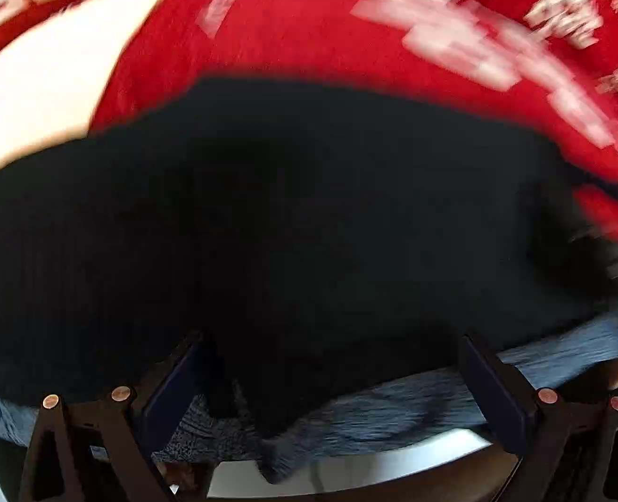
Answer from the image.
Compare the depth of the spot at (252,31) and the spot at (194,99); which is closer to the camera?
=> The spot at (194,99) is the nearer one.
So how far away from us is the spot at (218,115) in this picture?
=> Around 12.4 centimetres.
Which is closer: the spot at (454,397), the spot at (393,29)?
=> The spot at (454,397) is in front.
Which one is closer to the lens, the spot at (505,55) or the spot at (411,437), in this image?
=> Going with the spot at (411,437).
